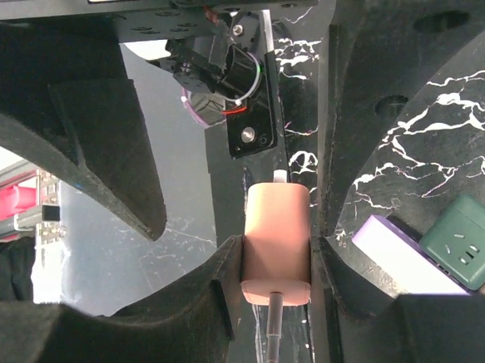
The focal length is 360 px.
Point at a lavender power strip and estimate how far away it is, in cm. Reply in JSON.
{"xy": [382, 241], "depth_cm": 31.9}
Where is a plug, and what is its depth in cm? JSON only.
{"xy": [470, 241], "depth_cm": 27.8}
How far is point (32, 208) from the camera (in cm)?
66.9
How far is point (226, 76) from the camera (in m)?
0.413
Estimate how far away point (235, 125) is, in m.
0.473
